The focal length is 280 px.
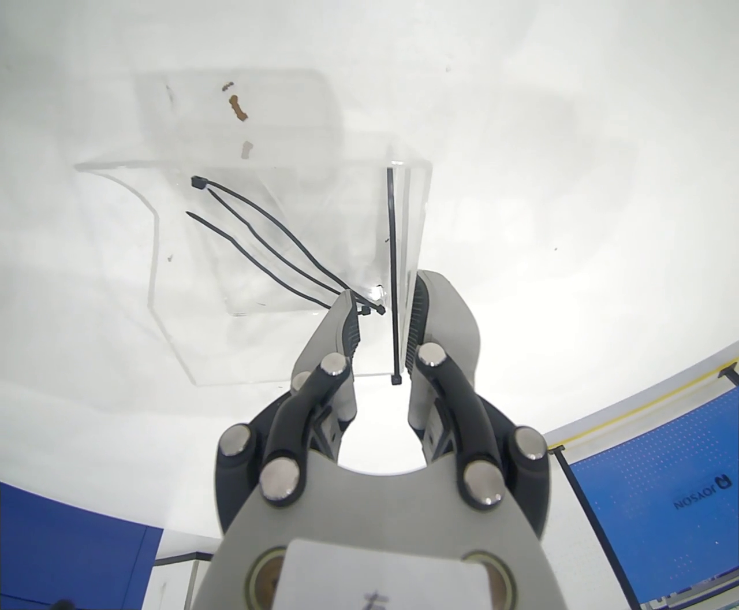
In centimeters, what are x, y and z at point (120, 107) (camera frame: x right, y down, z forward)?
(-8.7, -6.5, 8.4)

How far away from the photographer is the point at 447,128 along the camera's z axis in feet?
0.338

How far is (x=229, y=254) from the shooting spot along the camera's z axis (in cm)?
12.4

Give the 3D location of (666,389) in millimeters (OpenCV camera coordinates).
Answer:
(2227, 719, 1933)

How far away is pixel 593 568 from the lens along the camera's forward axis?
175.2cm

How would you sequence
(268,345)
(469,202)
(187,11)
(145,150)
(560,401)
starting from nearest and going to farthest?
(187,11)
(145,150)
(469,202)
(268,345)
(560,401)

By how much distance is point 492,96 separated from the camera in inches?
3.86

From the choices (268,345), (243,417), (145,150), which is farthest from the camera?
(243,417)

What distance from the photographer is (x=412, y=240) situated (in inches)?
5.18

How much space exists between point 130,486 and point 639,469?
3080 millimetres

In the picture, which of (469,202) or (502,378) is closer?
(469,202)

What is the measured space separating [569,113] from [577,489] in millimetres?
3036

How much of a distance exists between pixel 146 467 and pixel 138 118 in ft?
1.035

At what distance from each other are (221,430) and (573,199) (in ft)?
0.937

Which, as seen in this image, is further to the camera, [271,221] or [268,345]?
[268,345]

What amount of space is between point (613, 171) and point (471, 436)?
139 mm

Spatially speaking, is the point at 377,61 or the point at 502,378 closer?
the point at 377,61

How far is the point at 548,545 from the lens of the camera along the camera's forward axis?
1.987 metres

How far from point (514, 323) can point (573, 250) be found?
56mm

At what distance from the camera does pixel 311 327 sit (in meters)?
0.159

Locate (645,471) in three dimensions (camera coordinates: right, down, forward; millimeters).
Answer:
(2080, 1348, 1916)

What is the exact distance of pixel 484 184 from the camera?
0.390 feet

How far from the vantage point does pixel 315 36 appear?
81mm
